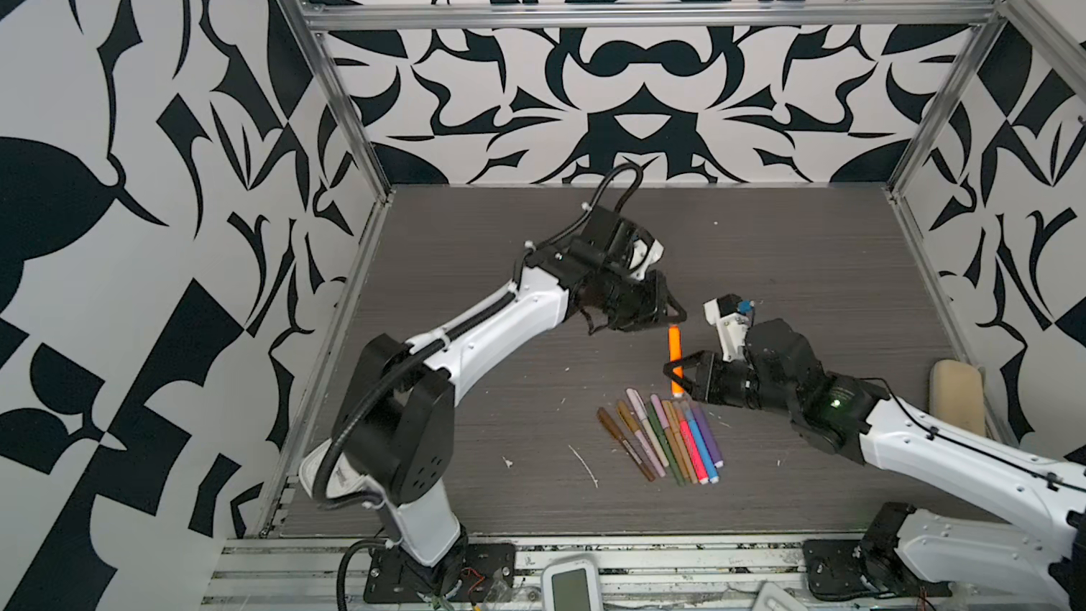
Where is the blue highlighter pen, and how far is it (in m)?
(713, 478), 0.824 m
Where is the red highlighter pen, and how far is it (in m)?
(681, 418), 0.882 m
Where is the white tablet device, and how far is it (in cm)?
(576, 609), 68.7 cm
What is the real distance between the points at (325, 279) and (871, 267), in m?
1.094
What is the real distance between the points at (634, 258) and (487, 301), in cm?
24.7
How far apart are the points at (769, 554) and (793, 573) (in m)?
0.038
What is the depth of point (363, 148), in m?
1.162
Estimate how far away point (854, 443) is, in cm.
56.2
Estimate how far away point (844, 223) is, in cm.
119.2
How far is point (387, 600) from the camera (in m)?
0.728
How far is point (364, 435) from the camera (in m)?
0.475
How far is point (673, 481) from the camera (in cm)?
83.2
